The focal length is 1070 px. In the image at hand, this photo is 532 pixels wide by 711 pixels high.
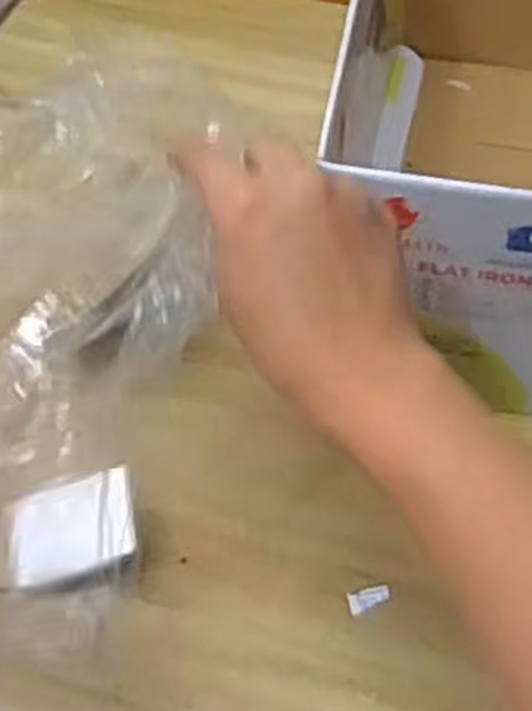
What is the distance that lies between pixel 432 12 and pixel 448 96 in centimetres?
5.1

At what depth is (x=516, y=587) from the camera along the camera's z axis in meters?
0.296

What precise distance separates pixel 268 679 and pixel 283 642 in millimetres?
16

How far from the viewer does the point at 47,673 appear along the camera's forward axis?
0.413m

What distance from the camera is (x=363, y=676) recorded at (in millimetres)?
412

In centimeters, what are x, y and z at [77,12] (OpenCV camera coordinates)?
(-12.2, -22.4, 70.6)

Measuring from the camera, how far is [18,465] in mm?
457

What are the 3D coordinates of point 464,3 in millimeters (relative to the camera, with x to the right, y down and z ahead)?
(119, -209, 631)

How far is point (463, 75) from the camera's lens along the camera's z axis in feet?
2.140

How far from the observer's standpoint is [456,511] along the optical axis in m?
0.311

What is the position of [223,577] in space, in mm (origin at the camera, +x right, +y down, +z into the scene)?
(-17, 91, 440)

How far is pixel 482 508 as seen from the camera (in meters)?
0.308

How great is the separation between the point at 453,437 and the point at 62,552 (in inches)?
7.34

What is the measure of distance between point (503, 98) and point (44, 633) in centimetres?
40.9

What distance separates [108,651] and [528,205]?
0.236 metres

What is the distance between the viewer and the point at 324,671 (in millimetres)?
415

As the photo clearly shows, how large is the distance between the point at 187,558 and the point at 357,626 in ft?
0.246

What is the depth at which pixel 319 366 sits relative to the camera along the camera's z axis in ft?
1.122
